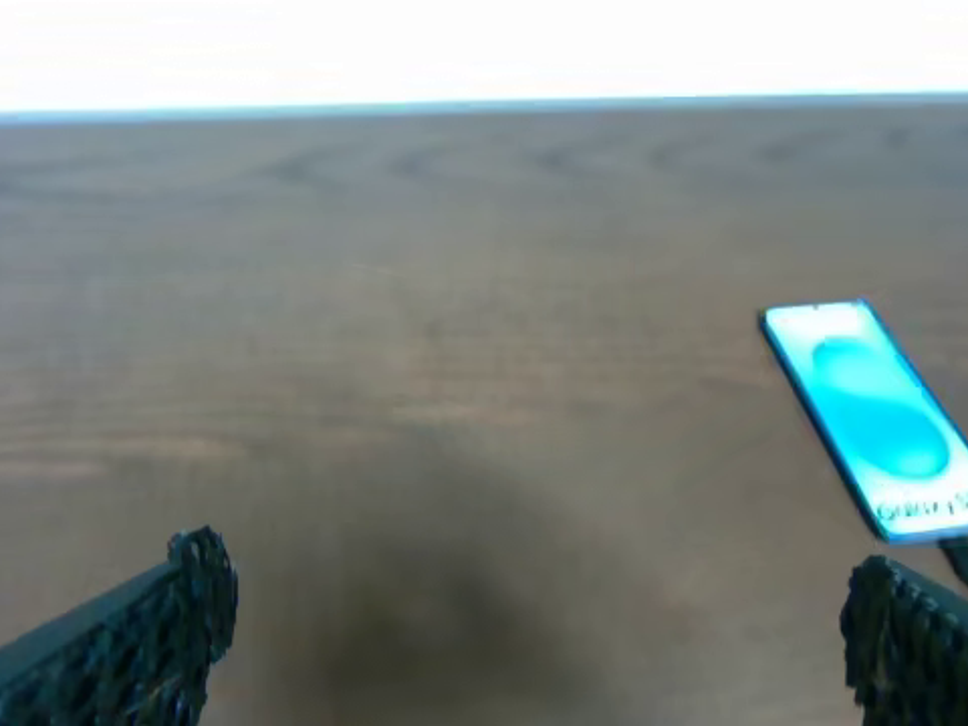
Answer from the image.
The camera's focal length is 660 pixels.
what's the forward distance to the phone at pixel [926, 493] from the fingertips along the approach axis
A rough figure will do. Don't use digits.
One hundred ninety-three millimetres

The gripper needs to line up with the phone; what side-to-side move does that take? A rough figure will do. Don't use digits.
One hundred ninety-four millimetres to the right

